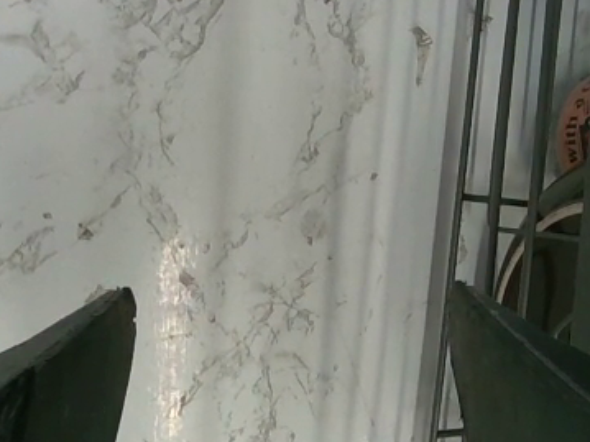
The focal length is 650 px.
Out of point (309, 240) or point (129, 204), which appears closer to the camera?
point (129, 204)

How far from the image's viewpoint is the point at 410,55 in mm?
295

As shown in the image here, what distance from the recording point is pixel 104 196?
0.788ft

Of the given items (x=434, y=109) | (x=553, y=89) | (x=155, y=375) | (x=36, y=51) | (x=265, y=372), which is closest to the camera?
(x=36, y=51)

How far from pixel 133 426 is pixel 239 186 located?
4.05 inches

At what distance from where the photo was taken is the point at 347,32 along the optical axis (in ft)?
0.921

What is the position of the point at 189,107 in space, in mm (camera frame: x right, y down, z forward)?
(-41, -44, 252)

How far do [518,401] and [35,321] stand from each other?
0.185 m

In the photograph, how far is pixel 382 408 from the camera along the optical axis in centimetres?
30.0

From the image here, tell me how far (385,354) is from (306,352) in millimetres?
41

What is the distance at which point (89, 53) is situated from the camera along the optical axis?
235mm

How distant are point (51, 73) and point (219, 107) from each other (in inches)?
2.50

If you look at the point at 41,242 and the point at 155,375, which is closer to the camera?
the point at 41,242

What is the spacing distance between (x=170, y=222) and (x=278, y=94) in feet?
0.228

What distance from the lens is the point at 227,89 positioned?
0.259 m

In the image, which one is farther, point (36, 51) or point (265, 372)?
point (265, 372)

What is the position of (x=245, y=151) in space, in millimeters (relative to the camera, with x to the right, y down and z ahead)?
(-20, -28, 263)

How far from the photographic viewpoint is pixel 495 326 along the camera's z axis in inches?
4.52

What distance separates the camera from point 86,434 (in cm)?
11.4

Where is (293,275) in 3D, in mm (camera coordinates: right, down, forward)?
(-1, 23, 276)

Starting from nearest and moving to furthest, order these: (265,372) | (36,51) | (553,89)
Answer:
(36,51) → (265,372) → (553,89)

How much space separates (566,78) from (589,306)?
183 mm

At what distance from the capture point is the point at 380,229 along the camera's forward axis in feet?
0.964
